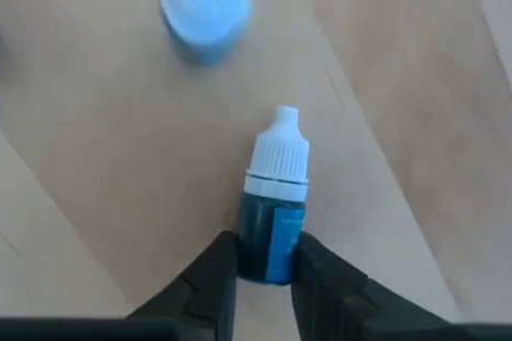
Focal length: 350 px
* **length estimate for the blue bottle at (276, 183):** 5.0 cm.
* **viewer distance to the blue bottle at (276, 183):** 9.4 cm.
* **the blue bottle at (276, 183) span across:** 1.7 cm.
